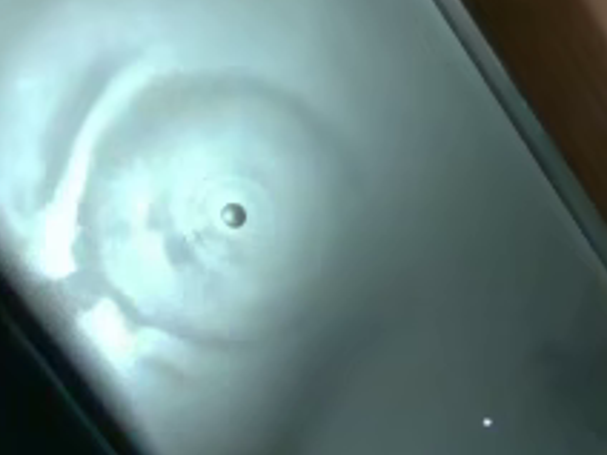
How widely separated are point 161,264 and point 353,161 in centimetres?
6.8

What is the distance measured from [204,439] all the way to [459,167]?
0.402 ft

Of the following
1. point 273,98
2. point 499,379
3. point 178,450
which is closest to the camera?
point 273,98

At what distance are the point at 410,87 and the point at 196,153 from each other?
6.6 cm

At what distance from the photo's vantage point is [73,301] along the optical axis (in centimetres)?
29.7

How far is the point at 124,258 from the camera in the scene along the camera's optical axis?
0.289 m

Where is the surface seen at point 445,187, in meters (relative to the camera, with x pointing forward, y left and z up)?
(0.263, -0.040, 0.012)

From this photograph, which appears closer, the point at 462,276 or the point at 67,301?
the point at 462,276

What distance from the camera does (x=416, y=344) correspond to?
0.926ft

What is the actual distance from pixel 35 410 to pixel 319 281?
3.94 inches

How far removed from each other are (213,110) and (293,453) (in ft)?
0.372

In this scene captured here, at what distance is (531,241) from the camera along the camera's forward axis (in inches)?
10.41

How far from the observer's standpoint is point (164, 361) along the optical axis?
29.9 centimetres

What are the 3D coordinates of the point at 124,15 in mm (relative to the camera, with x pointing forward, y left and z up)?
(261, 51, 60)

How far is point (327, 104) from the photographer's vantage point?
0.260 metres

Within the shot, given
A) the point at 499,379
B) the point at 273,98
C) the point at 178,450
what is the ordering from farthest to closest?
the point at 178,450
the point at 499,379
the point at 273,98

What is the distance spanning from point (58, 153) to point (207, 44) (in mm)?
58

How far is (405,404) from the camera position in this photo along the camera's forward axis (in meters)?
0.290

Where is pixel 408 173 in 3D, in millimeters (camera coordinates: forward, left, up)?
(263, -30, 16)

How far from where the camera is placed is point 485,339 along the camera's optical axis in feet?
0.911

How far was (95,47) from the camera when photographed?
0.870ft

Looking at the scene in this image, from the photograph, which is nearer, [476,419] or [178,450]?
[476,419]

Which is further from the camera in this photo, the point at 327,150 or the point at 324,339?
the point at 324,339
